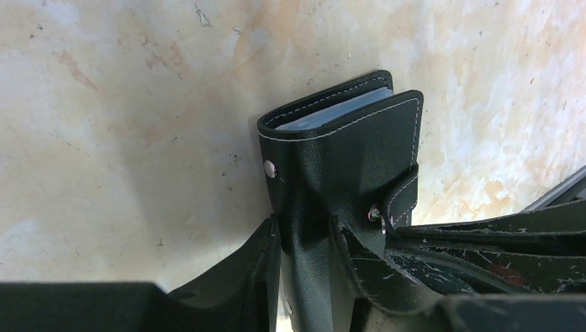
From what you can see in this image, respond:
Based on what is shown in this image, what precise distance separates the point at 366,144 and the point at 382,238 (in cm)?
5.3

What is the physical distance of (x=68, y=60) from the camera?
0.097m

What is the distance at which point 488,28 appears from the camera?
7.90 inches

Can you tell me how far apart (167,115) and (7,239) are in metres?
0.055

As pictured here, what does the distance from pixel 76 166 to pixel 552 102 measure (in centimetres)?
32.5

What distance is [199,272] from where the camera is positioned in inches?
5.48

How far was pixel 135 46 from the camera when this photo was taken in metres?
0.105

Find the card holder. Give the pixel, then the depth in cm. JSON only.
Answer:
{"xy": [344, 157], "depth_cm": 13.7}

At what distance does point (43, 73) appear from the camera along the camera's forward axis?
0.311 feet

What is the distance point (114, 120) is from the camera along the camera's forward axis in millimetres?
107

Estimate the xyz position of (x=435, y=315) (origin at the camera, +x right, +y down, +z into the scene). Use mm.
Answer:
(15, 16, 38)

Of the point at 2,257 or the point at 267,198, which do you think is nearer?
the point at 2,257

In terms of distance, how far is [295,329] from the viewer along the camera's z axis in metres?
0.168

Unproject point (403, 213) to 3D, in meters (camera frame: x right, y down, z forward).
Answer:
(0.054, 0.023, 0.174)

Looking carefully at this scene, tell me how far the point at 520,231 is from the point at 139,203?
12.2 centimetres

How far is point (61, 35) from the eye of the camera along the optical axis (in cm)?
9.5

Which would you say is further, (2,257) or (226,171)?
(226,171)

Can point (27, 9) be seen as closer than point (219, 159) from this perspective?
Yes
